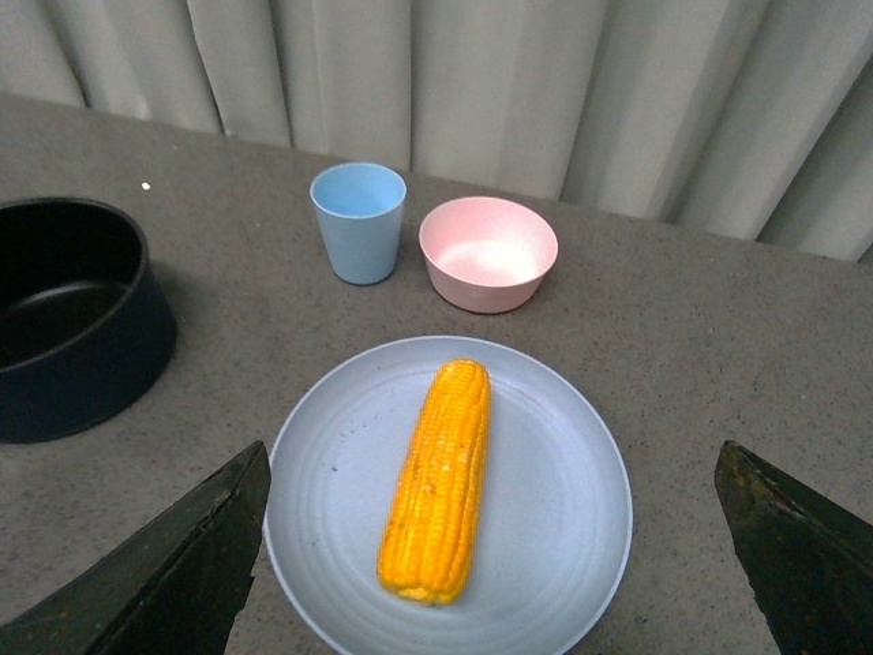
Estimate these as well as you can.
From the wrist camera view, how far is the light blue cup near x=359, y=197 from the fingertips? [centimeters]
42.1
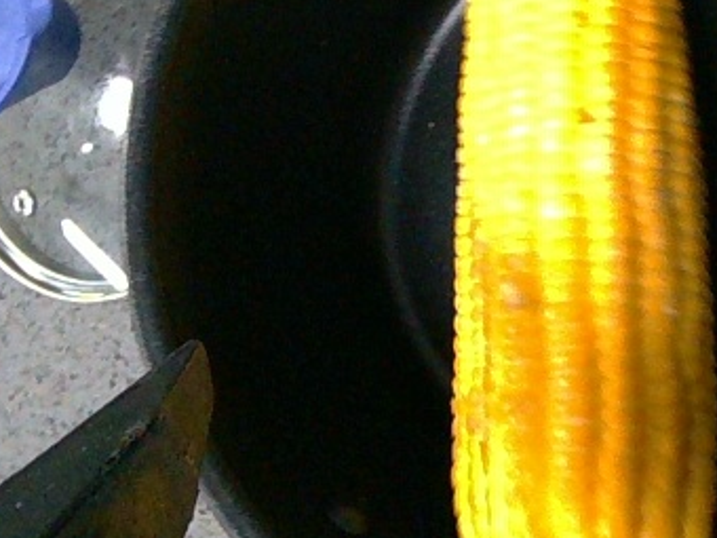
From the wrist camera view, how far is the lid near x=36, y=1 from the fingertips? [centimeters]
20.6
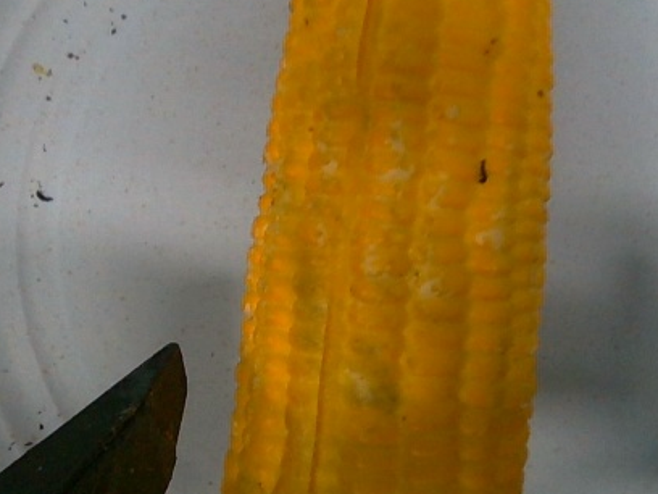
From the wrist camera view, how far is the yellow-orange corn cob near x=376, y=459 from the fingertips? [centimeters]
1.8
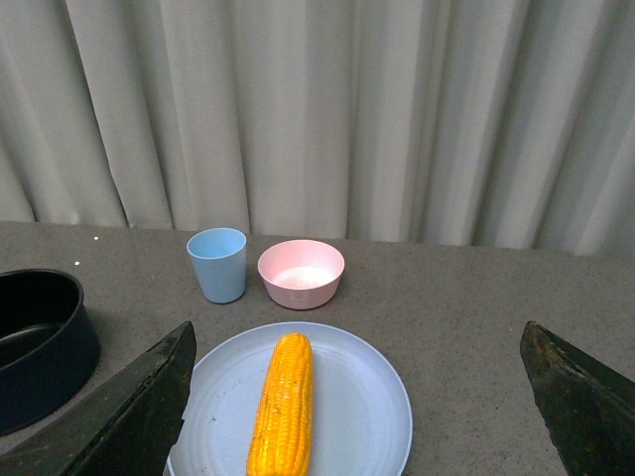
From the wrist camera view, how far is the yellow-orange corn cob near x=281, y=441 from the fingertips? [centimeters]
25.9
